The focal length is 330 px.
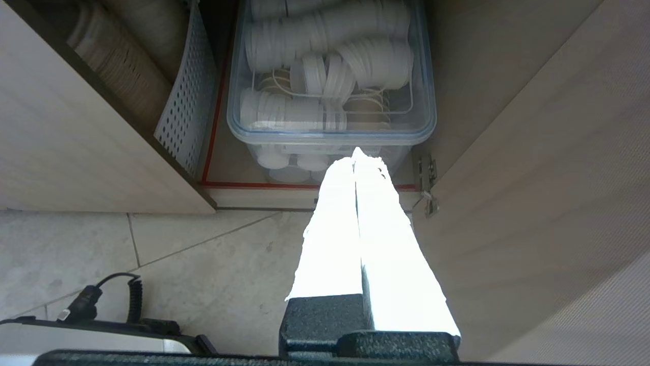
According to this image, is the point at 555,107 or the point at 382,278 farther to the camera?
the point at 555,107

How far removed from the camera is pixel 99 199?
593 mm

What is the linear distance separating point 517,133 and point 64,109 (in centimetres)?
44.4

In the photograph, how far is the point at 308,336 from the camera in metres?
0.066

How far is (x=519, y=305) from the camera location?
1.106ft

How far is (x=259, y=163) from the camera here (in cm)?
57.2

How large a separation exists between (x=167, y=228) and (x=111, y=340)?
335 mm

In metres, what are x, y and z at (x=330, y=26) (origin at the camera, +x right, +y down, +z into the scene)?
(0.010, -0.262, 0.552)

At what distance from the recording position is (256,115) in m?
0.472

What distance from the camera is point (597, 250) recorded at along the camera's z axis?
237 mm

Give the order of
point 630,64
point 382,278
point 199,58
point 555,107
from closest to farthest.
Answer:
point 382,278 → point 630,64 → point 555,107 → point 199,58

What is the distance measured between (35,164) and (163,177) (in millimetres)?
162

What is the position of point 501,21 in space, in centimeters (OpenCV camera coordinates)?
(18.9, -17.3, 34.8)

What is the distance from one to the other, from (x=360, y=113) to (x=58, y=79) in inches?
14.11

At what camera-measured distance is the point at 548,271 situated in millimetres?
290

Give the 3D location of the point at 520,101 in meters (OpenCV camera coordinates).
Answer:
(0.185, -0.077, 0.308)

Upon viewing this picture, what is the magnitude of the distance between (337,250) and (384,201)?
0.091 ft

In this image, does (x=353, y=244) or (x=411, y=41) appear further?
(x=411, y=41)

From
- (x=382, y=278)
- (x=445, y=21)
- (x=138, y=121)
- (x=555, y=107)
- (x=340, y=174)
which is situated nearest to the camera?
(x=382, y=278)

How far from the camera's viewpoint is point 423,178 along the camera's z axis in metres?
0.576

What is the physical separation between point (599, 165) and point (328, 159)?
0.390 m

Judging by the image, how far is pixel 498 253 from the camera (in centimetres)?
36.4
